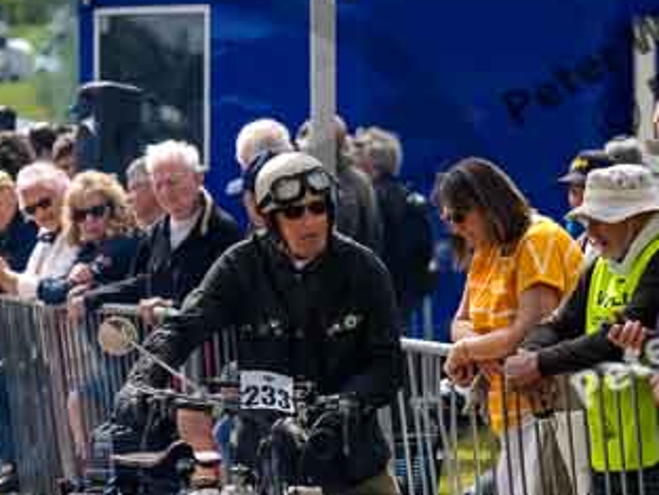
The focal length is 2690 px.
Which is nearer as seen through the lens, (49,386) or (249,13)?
(49,386)

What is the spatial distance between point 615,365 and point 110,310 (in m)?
4.06

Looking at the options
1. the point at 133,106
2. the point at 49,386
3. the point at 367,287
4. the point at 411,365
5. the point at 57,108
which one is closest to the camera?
the point at 367,287

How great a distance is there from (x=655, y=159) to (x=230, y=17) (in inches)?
112

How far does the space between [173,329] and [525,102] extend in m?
9.56

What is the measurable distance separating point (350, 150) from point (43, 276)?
70.8 inches

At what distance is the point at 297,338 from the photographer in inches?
322

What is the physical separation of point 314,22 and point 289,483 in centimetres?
285

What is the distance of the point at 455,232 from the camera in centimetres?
956

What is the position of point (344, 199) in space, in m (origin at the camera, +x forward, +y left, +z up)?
(12.76, -0.07, 0.23)

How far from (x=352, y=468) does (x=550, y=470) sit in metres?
0.90

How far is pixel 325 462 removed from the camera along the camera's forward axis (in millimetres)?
7978

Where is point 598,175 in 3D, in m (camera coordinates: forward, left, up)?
(8.60, -0.85, 0.23)

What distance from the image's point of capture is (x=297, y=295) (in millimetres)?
8188

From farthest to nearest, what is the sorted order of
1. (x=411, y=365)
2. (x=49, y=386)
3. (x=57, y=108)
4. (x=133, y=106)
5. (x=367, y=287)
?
1. (x=57, y=108)
2. (x=133, y=106)
3. (x=49, y=386)
4. (x=411, y=365)
5. (x=367, y=287)

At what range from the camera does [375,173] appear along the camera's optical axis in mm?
14567

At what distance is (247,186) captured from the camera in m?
10.3

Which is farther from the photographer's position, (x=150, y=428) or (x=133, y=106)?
(x=133, y=106)

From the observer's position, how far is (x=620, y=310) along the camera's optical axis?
8551 millimetres

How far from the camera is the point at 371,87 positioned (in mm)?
16864

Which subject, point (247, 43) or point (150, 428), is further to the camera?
point (247, 43)

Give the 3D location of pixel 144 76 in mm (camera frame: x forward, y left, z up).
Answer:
(17626, 1212, 1116)

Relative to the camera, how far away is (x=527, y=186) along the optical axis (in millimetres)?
17579
